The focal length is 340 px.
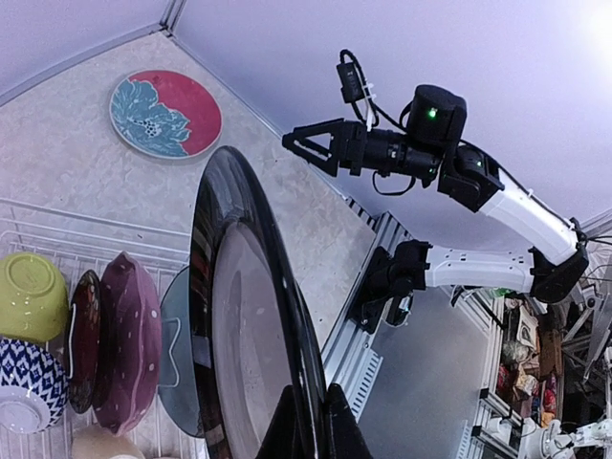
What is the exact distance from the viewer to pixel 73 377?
27.3cm

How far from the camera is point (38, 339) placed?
0.864ft

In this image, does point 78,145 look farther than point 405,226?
No

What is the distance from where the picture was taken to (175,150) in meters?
0.534

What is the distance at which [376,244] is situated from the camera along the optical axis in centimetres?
75.3

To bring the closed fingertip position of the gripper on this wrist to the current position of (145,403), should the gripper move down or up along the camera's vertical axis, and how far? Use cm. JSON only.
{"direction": "down", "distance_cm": 9.7}

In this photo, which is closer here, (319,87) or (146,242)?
(146,242)

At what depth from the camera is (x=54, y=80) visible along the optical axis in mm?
453

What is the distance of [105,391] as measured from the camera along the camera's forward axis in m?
0.258

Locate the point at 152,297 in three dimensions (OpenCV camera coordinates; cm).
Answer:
(-13.7, 6.0, 27.5)

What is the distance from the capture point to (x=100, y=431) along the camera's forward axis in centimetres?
27.4

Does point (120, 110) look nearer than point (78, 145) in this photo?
No

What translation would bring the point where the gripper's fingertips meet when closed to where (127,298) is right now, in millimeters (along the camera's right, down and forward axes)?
(-168, 13, 186)

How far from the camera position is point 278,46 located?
2.122 feet

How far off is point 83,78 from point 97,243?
0.331 m

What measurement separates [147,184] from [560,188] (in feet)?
2.627

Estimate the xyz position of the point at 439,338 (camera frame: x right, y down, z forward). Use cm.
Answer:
(32.0, 26.1, 74.9)

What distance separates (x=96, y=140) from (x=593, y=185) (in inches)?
37.72

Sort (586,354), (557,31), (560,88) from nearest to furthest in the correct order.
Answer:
(557,31), (560,88), (586,354)

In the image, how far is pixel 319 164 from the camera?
406mm

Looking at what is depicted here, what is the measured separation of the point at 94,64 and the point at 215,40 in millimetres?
295

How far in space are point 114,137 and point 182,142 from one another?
0.399 feet

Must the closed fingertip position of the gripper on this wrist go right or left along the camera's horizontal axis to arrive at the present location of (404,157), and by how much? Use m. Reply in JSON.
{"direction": "right", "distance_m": 0.124}

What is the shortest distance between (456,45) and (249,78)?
46.3 centimetres

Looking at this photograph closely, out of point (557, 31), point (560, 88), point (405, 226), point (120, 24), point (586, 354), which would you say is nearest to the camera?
point (557, 31)

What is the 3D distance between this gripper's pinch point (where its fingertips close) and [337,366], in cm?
50.7

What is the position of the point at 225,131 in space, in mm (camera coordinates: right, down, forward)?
(-162, -194, 635)
